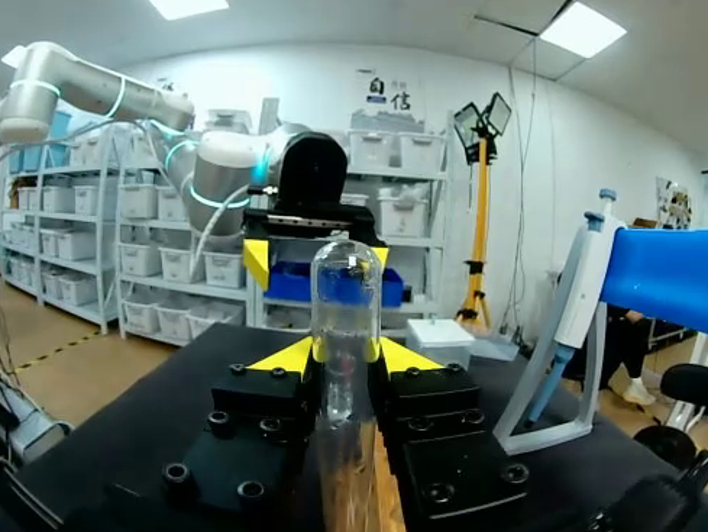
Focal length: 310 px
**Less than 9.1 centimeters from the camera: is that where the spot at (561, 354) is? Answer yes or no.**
No.

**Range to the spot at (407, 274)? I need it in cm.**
238.9 centimeters.

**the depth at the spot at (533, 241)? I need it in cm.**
234.3 centimeters.

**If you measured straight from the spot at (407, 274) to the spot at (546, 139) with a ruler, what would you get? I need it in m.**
1.825 meters.

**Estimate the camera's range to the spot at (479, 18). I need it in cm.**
156.8 centimeters.

